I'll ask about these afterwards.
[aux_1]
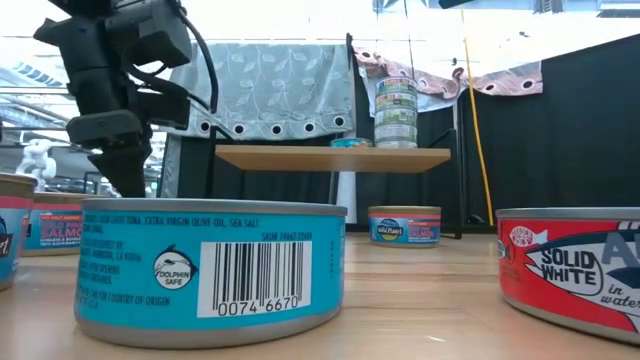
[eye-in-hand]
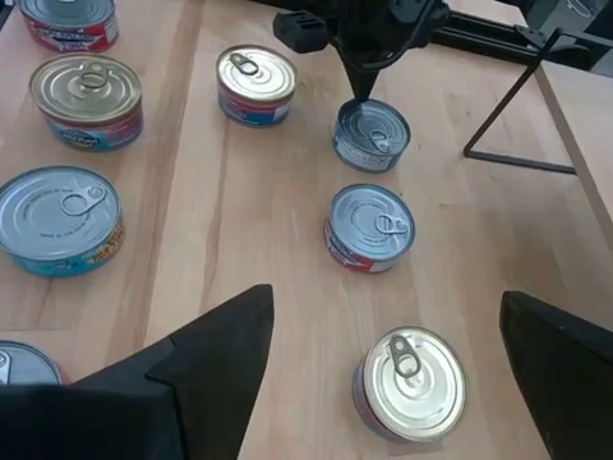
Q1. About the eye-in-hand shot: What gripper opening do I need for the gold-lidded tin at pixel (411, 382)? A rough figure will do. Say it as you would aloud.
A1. Eight centimetres

